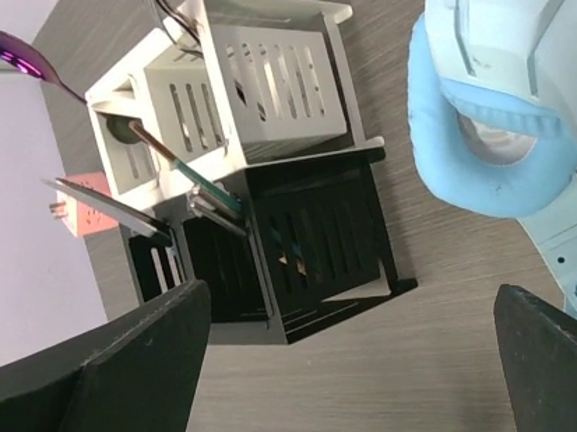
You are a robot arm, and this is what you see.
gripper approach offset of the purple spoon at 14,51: 28 cm
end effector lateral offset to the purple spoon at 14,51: 26 cm to the left
